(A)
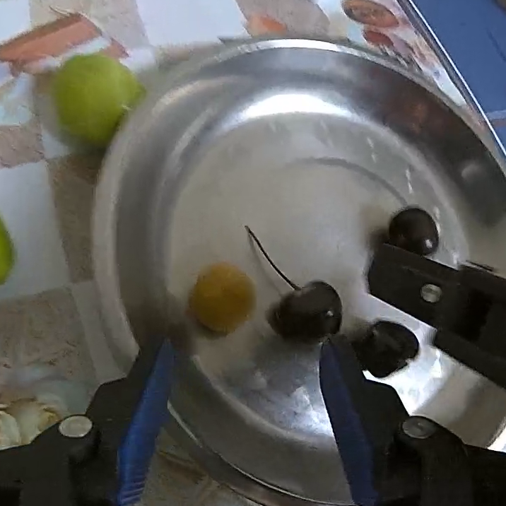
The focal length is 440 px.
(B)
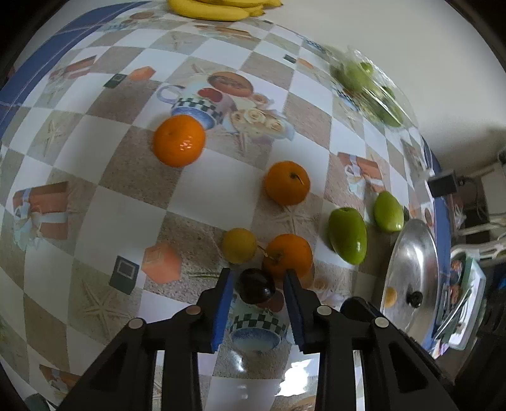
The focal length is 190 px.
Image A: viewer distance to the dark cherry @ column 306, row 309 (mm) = 173
